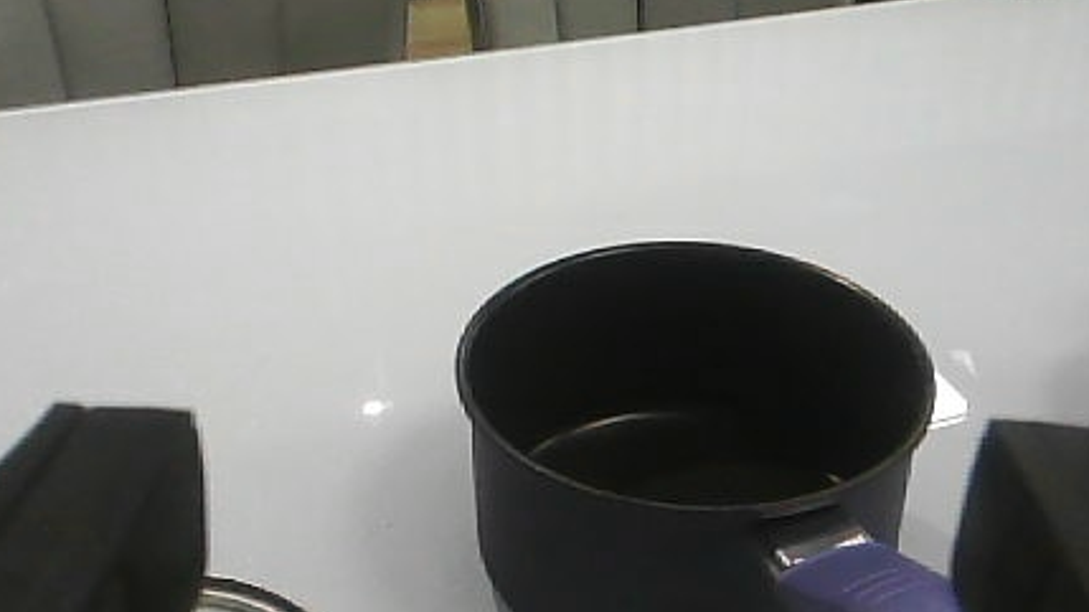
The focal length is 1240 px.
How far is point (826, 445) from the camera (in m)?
0.508
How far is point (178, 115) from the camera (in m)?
0.865
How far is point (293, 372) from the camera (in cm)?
59.1
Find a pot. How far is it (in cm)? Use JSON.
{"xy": [696, 412], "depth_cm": 54.2}
